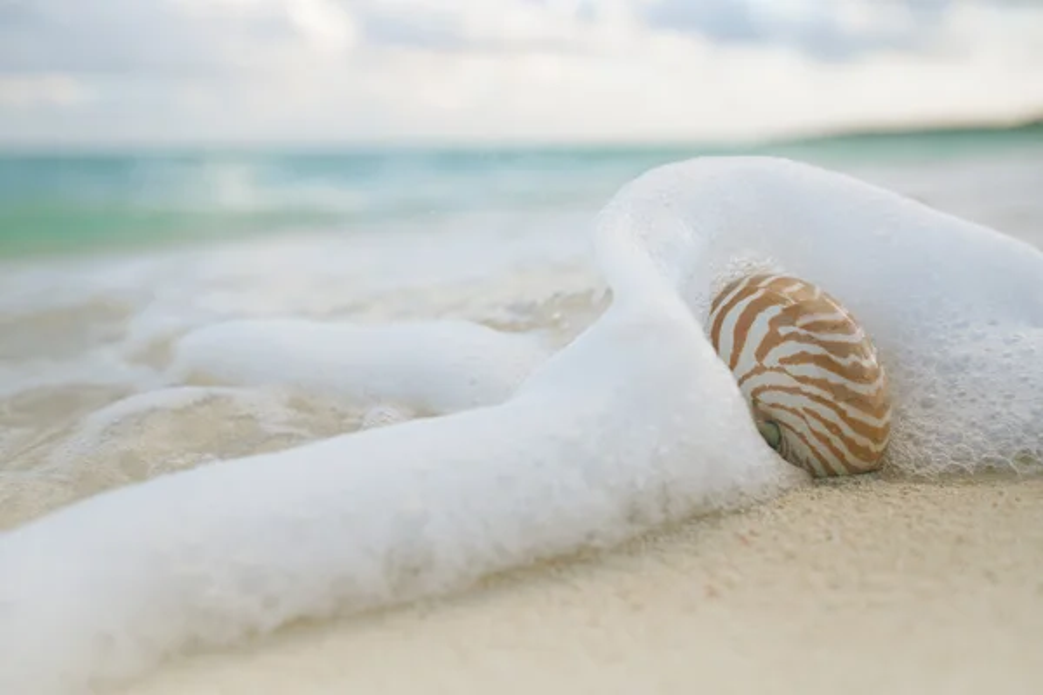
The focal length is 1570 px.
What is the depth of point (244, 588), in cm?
78.2
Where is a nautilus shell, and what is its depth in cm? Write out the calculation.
Position in the image: (803, 372)
Edge pixels: (737, 280), (873, 469)
Apparent size = sqrt((873 - 737)^2 + (469 - 280)^2) = 233 px
True size: about 14.0 cm
Depth = focal length * true size / apparent size = 1570 * 14.0 / 233 = 94.3 cm
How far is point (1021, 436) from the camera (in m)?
0.97
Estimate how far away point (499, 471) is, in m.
0.83
